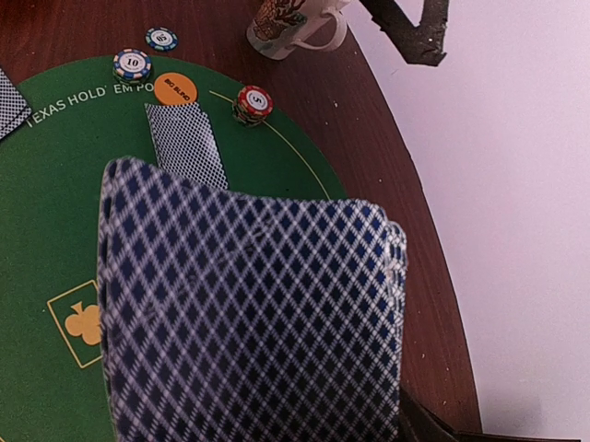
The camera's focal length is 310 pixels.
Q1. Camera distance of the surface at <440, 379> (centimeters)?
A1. 42.6

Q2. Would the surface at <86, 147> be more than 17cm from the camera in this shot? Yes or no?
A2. Yes.

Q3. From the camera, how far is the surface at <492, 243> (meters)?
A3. 0.478

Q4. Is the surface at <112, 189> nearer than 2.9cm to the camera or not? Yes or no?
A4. No.

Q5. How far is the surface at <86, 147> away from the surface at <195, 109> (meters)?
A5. 0.119

